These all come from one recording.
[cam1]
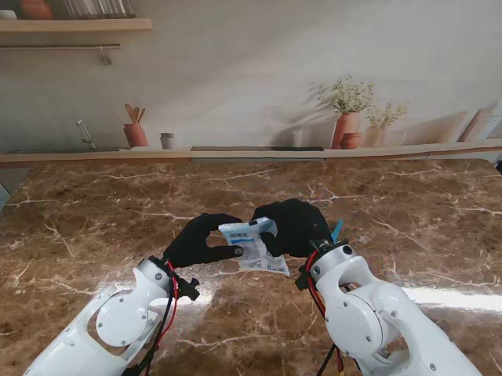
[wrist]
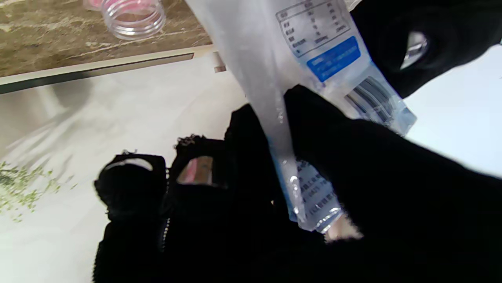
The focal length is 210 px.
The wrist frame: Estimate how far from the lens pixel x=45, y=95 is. 0.500 meters
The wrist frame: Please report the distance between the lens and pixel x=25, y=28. 0.310 meters
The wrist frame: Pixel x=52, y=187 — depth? 0.495 meters
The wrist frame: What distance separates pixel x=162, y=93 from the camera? 0.636 meters
